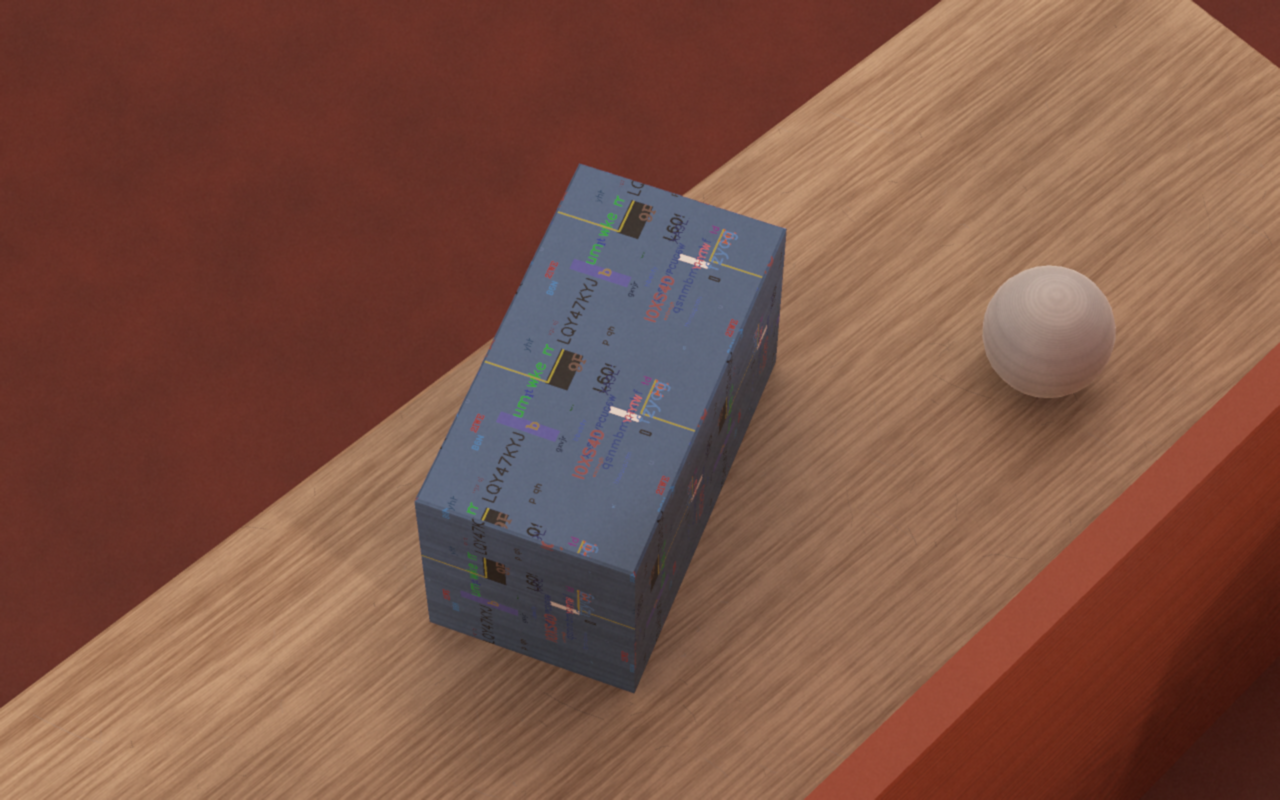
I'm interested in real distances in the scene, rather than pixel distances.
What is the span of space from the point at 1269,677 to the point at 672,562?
0.17 metres

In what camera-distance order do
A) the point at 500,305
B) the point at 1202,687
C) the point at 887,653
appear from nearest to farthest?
the point at 1202,687 < the point at 887,653 < the point at 500,305

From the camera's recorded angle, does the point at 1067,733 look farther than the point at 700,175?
No

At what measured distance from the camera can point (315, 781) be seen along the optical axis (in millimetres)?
822

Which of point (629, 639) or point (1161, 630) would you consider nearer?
point (1161, 630)

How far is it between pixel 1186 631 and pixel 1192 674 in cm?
4.6

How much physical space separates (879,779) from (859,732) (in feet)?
0.81

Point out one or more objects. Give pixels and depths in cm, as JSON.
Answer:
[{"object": "ball", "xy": [1049, 331], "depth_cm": 85.8}]

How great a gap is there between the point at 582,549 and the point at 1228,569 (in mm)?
174

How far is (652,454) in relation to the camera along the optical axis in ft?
2.60

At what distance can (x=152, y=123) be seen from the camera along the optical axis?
192.1 cm

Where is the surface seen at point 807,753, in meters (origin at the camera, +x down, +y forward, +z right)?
(0.100, 0.827, 0.048)

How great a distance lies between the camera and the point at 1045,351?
85.9 centimetres

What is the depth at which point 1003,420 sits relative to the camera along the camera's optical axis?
88.5 centimetres

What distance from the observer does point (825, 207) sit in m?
0.93

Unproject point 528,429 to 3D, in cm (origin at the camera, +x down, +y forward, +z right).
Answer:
(0.8, 79.8, -3.1)

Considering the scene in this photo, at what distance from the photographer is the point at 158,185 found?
1895 mm

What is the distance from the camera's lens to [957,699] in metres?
0.59
